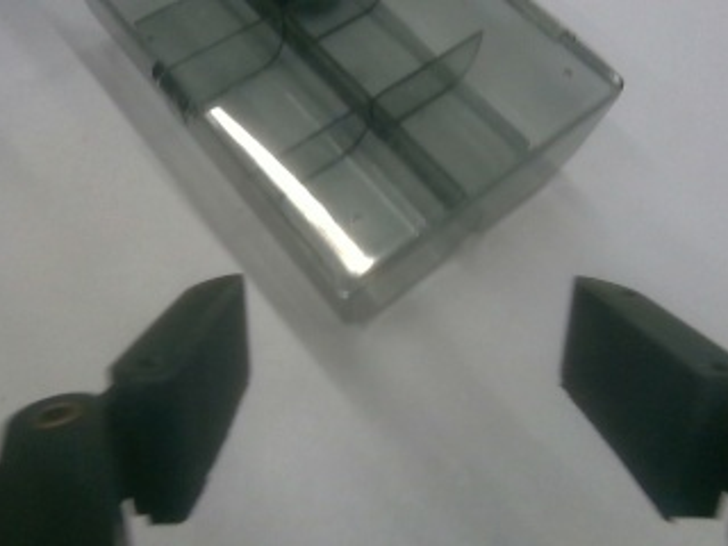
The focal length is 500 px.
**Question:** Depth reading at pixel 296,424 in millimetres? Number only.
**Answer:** 170

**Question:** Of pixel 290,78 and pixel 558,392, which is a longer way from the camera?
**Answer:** pixel 290,78

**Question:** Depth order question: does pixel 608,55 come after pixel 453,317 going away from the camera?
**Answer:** Yep.

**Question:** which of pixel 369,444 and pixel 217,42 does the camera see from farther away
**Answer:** pixel 217,42

